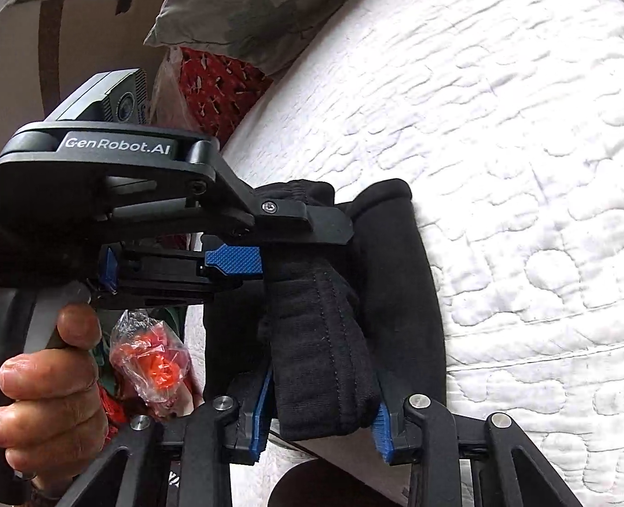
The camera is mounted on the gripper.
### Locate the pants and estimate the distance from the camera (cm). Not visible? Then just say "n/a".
x=332, y=337, 9.4 cm

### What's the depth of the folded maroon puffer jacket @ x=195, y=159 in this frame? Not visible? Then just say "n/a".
n/a

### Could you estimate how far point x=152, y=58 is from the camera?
As far as I can tell, point x=152, y=58 is 60.6 cm from the camera.

